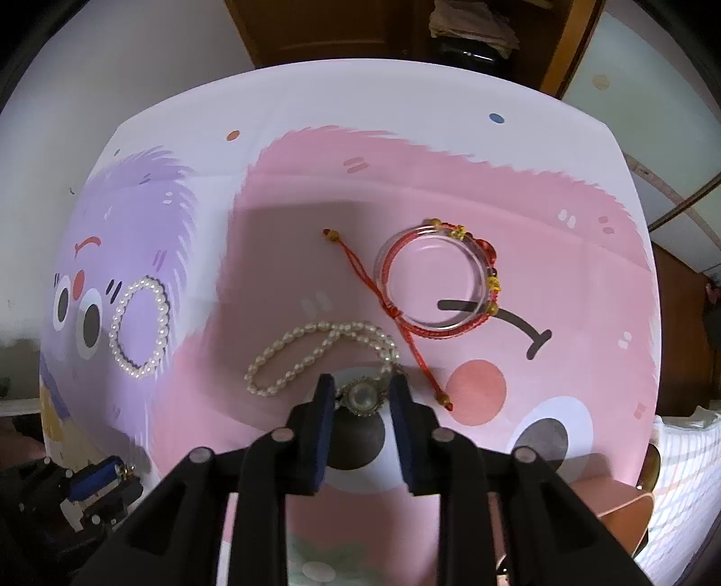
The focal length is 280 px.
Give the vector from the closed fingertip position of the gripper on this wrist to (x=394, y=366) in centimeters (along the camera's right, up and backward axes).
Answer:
(1.5, 0.9, -0.4)

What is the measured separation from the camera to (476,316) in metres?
0.13

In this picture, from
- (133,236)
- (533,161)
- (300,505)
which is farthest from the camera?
(133,236)

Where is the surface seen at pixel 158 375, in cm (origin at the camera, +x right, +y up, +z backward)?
(-13.6, -4.3, -14.5)

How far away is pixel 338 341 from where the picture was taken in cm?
13.9

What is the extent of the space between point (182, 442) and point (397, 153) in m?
0.23

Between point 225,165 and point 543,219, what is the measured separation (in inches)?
8.94

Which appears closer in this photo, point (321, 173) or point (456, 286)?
point (456, 286)

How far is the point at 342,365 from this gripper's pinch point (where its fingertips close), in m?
0.02

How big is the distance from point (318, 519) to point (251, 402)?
7.8 cm

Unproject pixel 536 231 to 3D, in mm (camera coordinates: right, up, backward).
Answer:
(108, 48, -140)

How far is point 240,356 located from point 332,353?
0.174 feet

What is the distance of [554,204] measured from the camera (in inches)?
5.60

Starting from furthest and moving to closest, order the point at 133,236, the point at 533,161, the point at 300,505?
the point at 133,236
the point at 533,161
the point at 300,505

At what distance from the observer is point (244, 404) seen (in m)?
0.14

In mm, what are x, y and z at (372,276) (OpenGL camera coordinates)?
(6, 17, -143)

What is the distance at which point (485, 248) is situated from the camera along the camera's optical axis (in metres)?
0.14

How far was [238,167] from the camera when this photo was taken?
0.17 metres

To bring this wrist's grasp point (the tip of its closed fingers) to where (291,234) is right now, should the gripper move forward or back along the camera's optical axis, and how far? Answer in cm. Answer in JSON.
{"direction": "forward", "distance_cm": 2.3}

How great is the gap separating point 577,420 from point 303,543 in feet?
0.59

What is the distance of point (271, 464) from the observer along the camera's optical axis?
6.3 centimetres

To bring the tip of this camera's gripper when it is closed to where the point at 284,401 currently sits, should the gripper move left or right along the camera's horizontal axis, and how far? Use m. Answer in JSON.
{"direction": "left", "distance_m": 0.042}

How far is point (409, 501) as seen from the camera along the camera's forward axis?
120 mm

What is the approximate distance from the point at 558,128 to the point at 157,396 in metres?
0.38

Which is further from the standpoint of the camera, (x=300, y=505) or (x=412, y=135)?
(x=412, y=135)

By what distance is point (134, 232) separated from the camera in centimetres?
17.1
